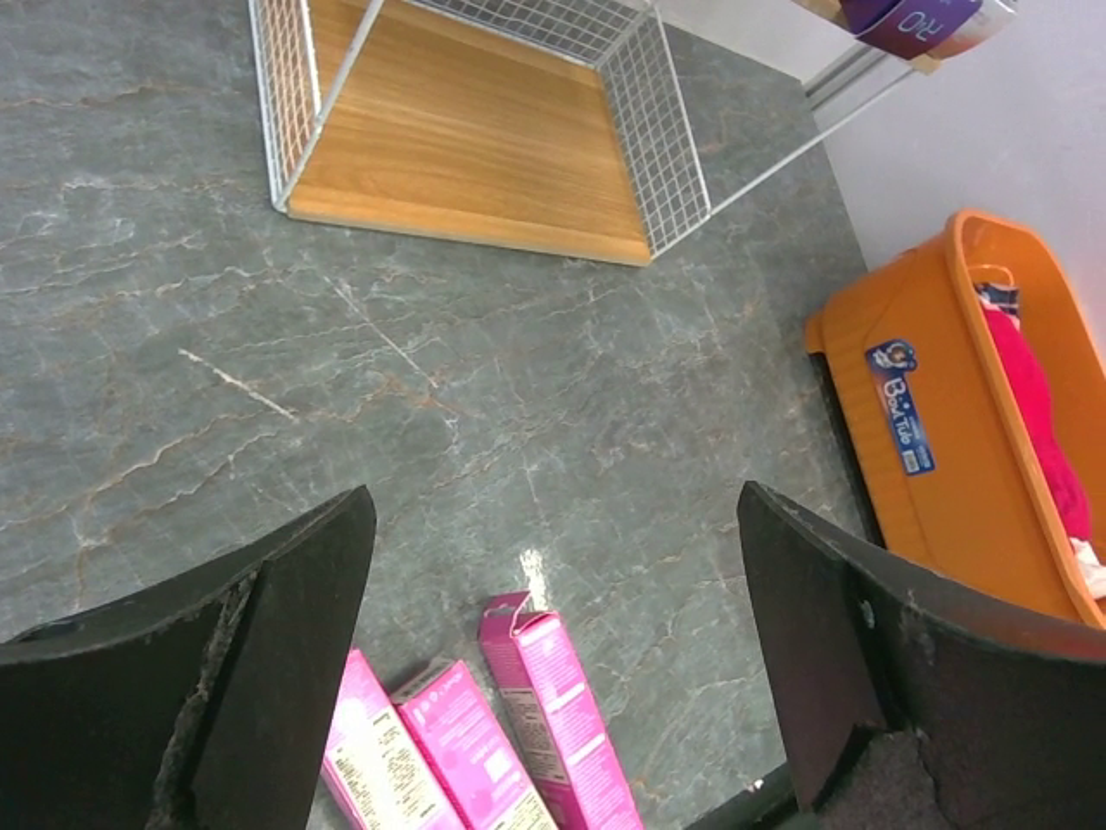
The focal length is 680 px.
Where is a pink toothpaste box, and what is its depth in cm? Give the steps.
Pixel: (574, 765)
Opposite edges: (516, 733), (595, 702)
Apparent span = √((595 − 516)² + (733 − 702)²) = 85 px
Real span ≈ 4.7 cm
Distance from the camera = focal length × real span / apparent span = 680 × 4.7 / 85 = 37.6 cm
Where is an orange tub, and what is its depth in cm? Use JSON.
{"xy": [977, 519], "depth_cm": 55.0}
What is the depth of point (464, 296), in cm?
45.4
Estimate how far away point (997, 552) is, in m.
0.539
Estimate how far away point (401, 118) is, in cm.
45.1
